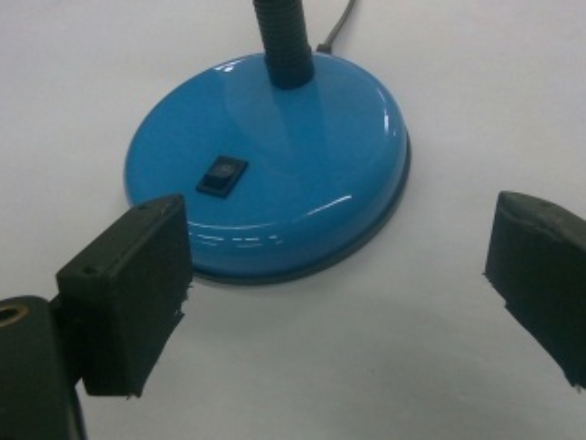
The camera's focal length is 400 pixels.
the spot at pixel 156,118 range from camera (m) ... 0.21
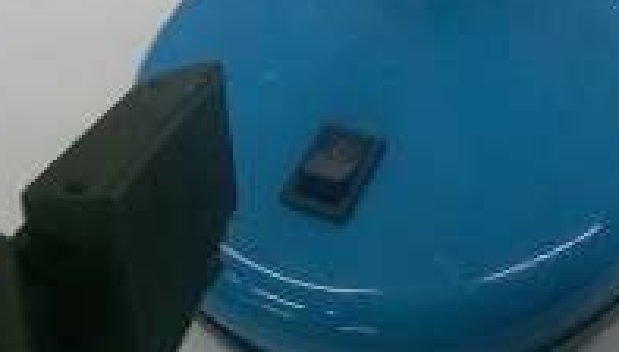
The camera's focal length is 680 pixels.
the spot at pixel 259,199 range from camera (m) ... 0.15
